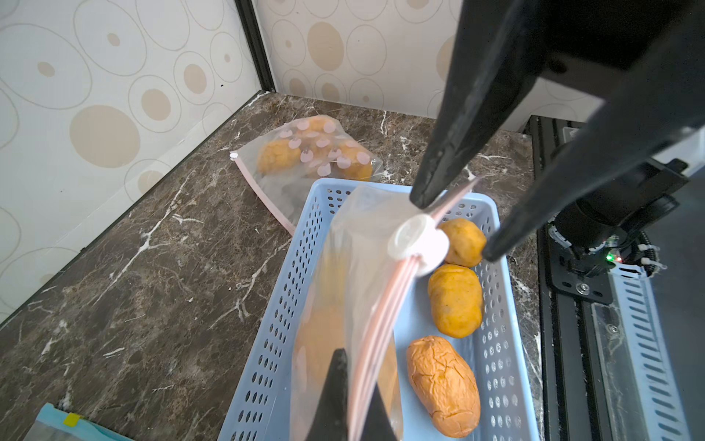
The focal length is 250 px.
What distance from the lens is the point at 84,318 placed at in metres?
0.36

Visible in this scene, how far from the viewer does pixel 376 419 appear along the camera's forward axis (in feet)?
0.21

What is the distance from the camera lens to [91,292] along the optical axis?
1.258 feet

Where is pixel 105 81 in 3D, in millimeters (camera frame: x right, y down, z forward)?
(-435, -230, 438)

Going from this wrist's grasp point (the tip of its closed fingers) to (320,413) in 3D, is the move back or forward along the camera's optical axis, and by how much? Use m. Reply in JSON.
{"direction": "back", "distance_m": 0.030}

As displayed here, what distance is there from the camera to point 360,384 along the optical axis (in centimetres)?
6.7

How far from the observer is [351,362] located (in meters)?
0.07

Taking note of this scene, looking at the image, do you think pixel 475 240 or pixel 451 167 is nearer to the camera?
pixel 451 167

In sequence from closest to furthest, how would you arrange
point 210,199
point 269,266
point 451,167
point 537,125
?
point 451,167 < point 269,266 < point 210,199 < point 537,125

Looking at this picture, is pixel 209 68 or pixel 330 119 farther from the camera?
pixel 209 68

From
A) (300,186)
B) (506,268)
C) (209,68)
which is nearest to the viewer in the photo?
(506,268)

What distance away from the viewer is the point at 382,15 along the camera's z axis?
548 mm

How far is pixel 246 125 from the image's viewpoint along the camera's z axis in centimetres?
62.4

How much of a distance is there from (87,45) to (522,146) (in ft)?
2.66

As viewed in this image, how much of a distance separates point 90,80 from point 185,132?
181mm

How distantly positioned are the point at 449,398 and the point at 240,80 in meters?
0.81

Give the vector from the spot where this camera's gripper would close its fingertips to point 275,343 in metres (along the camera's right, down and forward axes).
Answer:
(-0.085, 0.081, 0.185)

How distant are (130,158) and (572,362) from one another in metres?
0.79

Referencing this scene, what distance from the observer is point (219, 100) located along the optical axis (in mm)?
652

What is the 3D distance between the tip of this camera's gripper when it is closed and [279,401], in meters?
0.25

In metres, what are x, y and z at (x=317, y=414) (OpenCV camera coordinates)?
(-0.009, 0.049, 0.066)

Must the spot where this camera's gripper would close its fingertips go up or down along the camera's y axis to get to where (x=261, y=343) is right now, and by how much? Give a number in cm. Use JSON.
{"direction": "down", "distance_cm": 6.7}

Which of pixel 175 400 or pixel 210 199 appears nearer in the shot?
pixel 175 400

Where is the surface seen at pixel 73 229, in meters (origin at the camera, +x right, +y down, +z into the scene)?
(-0.499, 0.016, 0.444)

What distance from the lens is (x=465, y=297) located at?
28.3 centimetres

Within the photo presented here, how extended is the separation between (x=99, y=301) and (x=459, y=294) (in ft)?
1.70

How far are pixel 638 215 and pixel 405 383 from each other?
0.32 m
